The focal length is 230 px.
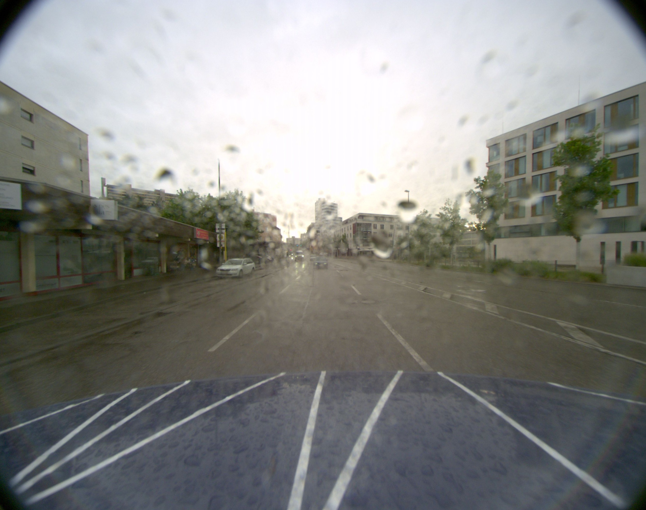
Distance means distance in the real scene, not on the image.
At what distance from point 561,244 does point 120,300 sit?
45.9m

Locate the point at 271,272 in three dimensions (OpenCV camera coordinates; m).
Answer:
(-5.33, 1.54, 23.04)

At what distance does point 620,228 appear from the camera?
27.1 metres

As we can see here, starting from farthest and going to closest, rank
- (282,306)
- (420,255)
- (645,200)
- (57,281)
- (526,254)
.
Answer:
1. (420,255)
2. (526,254)
3. (645,200)
4. (57,281)
5. (282,306)

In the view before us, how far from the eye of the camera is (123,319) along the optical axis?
21.7ft

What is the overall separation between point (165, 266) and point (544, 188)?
47912mm

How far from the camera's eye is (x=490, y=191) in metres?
16.7

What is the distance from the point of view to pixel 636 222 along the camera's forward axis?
26.2 m

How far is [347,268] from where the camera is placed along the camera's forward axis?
85.4 feet

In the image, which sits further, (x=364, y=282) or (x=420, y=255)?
(x=420, y=255)

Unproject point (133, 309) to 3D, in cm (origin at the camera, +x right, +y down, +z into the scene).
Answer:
(-651, 178, 776)

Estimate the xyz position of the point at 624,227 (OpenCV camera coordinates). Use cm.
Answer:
(3558, -351, 2685)

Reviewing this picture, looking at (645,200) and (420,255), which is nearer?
(645,200)

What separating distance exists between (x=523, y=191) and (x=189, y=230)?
147 ft

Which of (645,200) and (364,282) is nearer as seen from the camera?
(364,282)

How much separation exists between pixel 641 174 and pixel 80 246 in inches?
1984

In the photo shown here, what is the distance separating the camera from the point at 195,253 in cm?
2614

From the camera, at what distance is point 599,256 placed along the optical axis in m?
28.2

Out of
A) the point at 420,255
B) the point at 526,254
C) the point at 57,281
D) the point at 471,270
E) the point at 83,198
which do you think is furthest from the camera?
the point at 420,255

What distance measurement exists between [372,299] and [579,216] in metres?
11.4

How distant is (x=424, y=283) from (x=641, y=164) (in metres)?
34.6

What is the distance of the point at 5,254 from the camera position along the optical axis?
8.28m

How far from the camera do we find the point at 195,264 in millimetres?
24138
